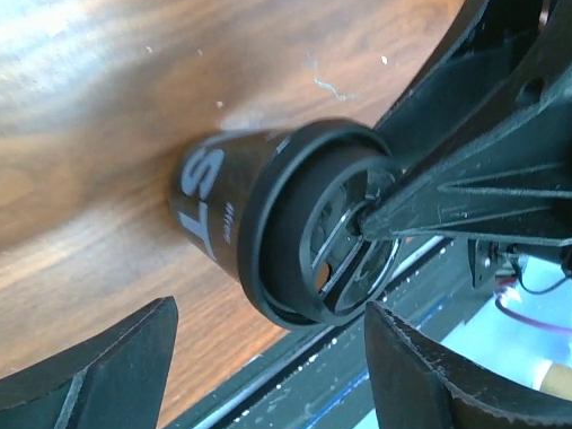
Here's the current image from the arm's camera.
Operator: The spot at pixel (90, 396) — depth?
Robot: 81 mm
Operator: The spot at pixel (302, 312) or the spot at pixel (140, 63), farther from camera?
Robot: The spot at pixel (140, 63)
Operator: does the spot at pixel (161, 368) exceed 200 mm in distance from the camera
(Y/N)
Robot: N
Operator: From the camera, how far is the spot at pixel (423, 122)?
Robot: 191 mm
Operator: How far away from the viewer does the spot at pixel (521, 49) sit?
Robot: 170 mm
